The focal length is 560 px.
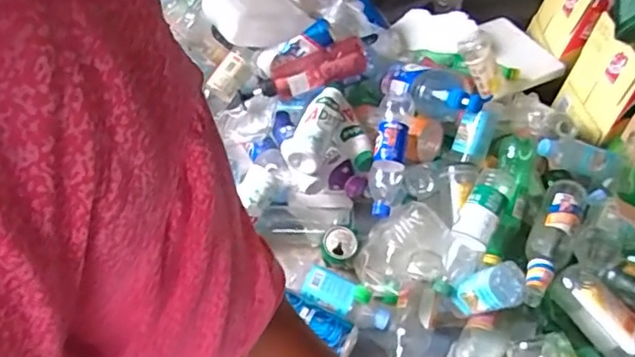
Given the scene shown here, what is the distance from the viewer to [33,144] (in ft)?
0.528

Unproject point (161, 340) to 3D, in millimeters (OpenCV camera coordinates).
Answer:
(-75, 78, 270)

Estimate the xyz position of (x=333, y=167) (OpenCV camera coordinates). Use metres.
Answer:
(0.029, -0.021, 1.037)

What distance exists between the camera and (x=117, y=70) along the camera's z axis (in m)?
0.176

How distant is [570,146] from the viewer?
1.049 meters

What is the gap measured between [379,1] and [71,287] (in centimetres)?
137.9

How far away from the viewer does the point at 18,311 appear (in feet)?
0.586

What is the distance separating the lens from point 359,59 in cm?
106.9

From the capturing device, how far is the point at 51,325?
0.190 m

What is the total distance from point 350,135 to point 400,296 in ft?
1.021

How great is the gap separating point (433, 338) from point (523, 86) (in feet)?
2.166

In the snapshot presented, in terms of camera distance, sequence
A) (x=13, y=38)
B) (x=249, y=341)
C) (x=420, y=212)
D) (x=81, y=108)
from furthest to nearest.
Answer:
(x=420, y=212), (x=249, y=341), (x=81, y=108), (x=13, y=38)

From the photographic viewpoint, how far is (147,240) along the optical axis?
0.225 metres

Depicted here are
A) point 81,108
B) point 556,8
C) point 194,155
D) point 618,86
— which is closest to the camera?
point 81,108

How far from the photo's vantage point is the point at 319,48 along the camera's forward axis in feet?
3.474

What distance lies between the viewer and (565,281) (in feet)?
2.714

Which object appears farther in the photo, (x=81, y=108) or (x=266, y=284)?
(x=266, y=284)

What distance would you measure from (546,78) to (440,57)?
0.249 metres

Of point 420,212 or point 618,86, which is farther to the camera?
point 618,86

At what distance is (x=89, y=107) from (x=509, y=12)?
1.504m

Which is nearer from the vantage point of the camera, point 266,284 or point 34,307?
point 34,307

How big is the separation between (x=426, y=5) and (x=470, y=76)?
0.316m

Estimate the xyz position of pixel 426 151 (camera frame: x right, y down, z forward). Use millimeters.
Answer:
(208, -52, 1072)
